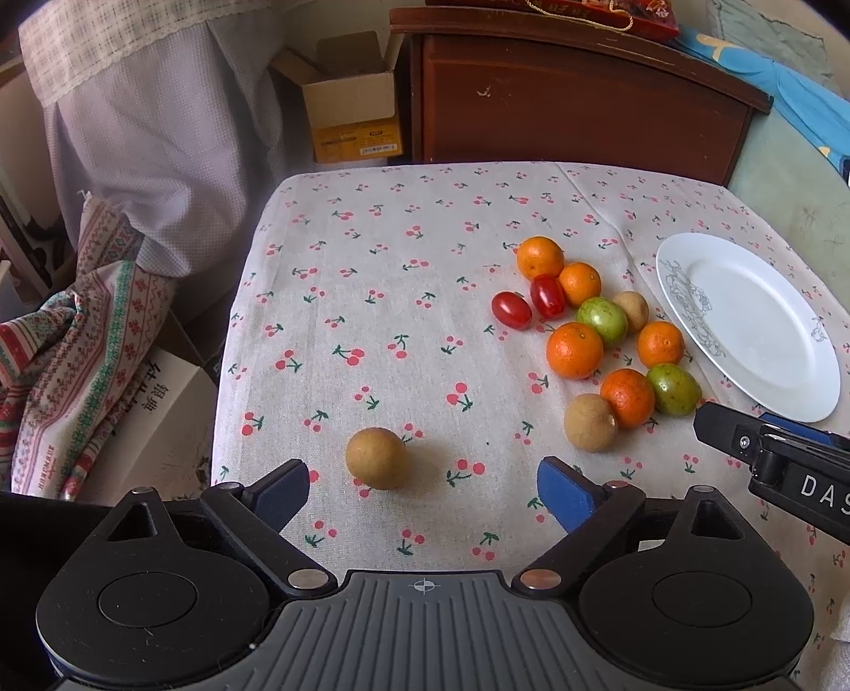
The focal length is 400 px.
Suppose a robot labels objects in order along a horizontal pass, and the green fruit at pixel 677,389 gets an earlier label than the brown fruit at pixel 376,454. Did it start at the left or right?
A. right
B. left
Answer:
A.
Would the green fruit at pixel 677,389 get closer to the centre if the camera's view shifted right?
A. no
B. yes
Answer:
B.
